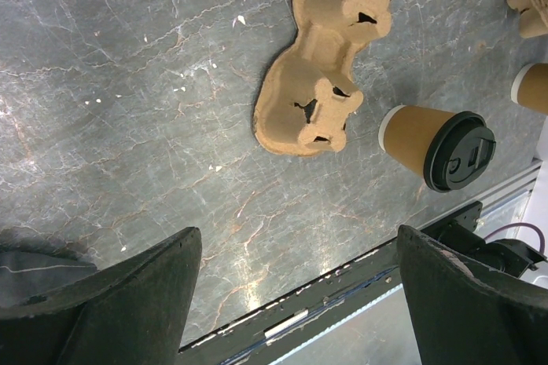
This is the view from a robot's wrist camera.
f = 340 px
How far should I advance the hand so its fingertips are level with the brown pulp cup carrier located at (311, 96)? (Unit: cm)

about 16.2 cm

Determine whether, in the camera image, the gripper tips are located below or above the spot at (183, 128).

below

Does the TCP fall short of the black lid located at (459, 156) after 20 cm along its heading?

no

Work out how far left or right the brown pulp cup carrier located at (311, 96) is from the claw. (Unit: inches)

0.4 in to the right

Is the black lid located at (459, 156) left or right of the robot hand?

right

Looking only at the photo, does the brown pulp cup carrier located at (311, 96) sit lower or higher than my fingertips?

higher

